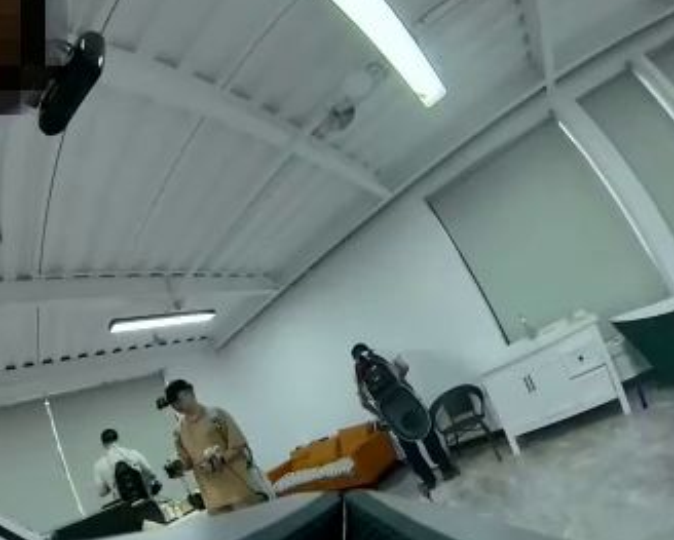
What distance is the spot at pixel (518, 81) from the camera at (feet)?
Answer:
about 8.4 feet
Report the depth value at the spot at pixel (467, 181). I need it in feet.
Answer:
about 10.4 feet
How far is the spot at pixel (241, 247) located from the spot at pixel (485, 93) (feet)?
Answer:
about 9.5 feet
